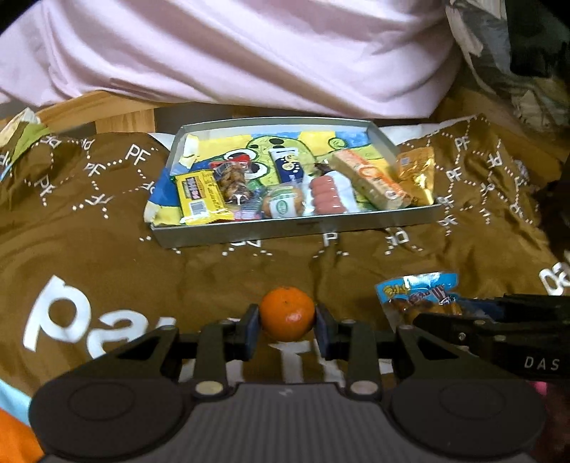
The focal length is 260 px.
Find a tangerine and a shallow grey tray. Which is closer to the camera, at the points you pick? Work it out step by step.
Tangerine: pixel (287, 313), depth ~ 13.7 cm
Shallow grey tray: pixel (295, 230), depth ~ 28.3 cm
Comparison: 13.7 < 28.3
Answer: tangerine
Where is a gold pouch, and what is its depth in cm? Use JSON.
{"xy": [416, 171], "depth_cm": 32.9}
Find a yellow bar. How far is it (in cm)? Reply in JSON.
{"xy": [200, 198], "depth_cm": 28.5}
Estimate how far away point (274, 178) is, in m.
0.36
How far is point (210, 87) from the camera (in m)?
0.36
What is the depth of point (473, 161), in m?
0.38
